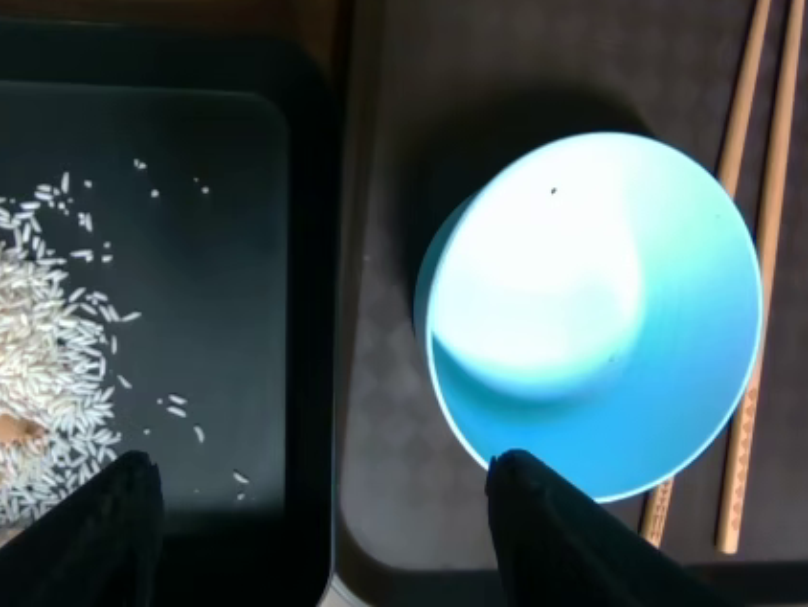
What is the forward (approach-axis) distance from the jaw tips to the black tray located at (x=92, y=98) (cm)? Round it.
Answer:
14 cm or so.
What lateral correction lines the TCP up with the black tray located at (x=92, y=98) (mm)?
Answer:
That's 75 mm left.
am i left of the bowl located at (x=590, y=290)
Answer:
Yes.
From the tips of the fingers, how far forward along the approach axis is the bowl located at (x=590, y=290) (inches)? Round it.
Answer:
Something like 6 in.
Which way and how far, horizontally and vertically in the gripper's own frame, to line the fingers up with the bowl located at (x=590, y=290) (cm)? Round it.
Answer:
Move 11 cm right and 5 cm down.
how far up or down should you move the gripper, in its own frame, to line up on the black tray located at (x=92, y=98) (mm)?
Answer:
It's 31 mm up in the gripper's frame.
